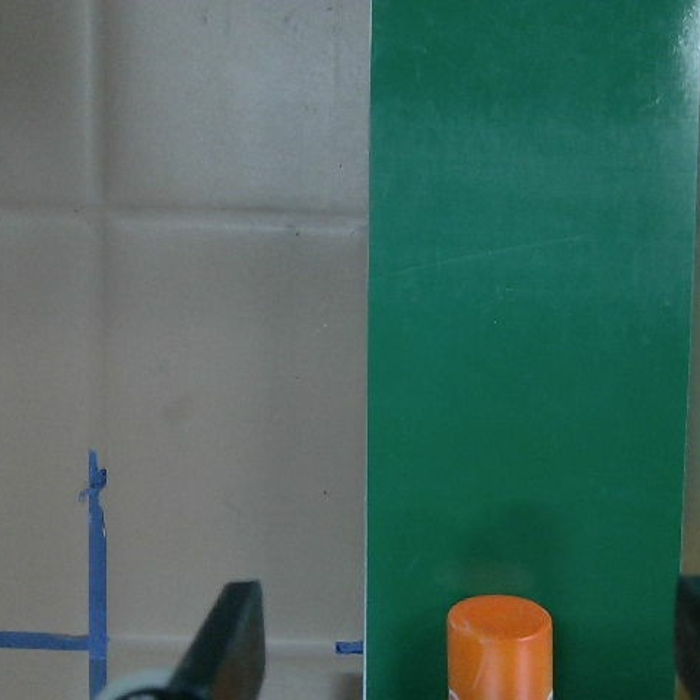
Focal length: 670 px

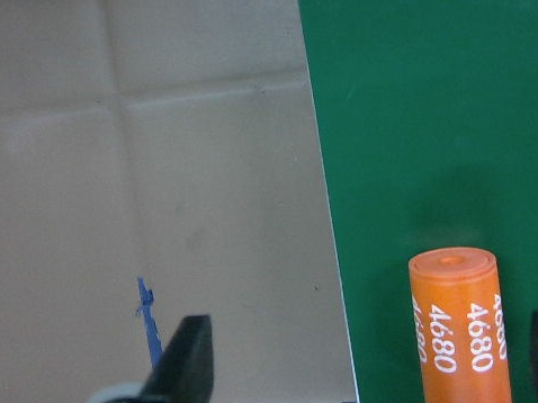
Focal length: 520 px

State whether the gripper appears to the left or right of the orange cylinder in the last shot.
left

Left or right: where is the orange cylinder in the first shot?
right

